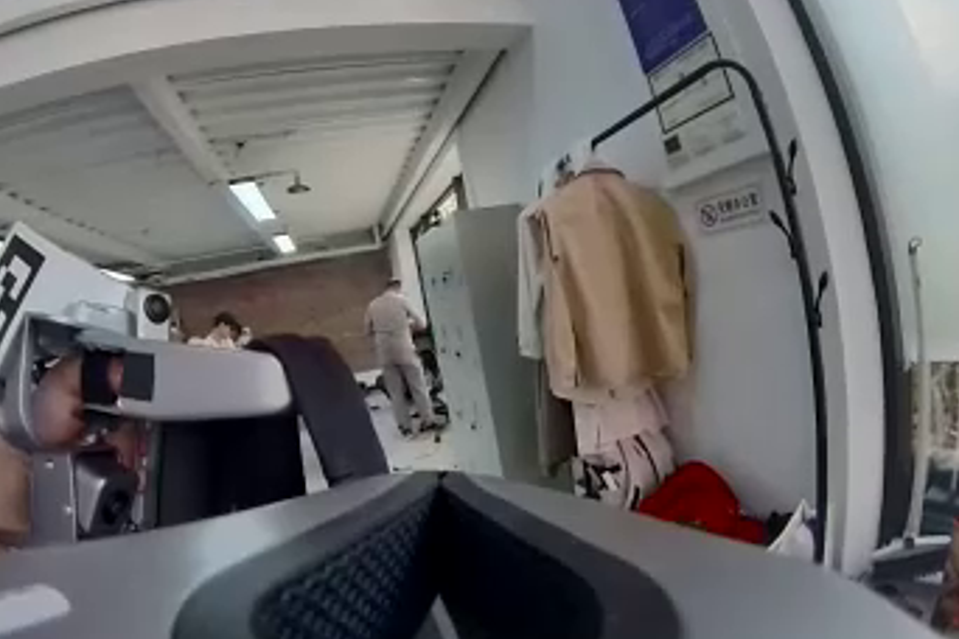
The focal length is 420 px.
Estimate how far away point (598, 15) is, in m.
1.504
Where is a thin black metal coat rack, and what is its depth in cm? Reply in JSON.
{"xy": [811, 292], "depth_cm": 75.4}
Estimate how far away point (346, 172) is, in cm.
443.0
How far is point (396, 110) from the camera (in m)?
3.317
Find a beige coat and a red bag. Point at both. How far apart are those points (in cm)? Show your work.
Beige coat: pixel (612, 236), depth ~ 136.2 cm
Red bag: pixel (699, 500), depth ~ 112.9 cm
Offset in the image plane ~ 87.3 cm
Depth offset = 136.2 - 112.9 = 23.3 cm
Distance = sqrt(offset in the image plane**2 + depth offset**2) = sqrt(87.3**2 + 23.3**2) = 90.4 cm
